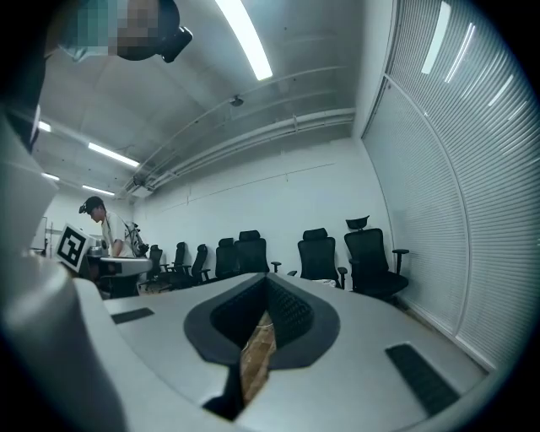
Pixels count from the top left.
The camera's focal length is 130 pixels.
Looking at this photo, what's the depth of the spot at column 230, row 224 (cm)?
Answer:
233 centimetres
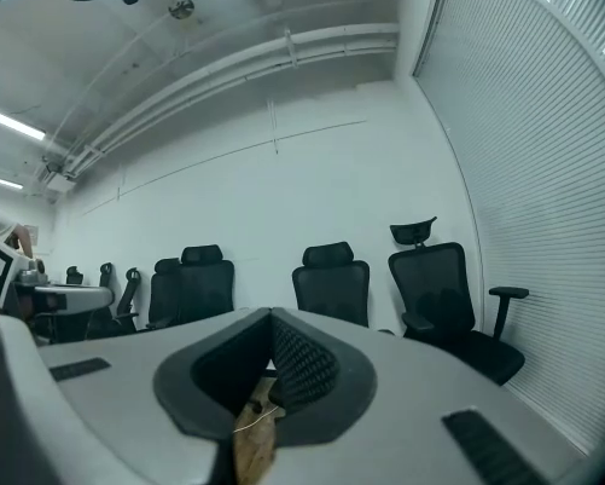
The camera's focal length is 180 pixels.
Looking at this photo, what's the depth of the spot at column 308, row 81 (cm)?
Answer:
151 centimetres
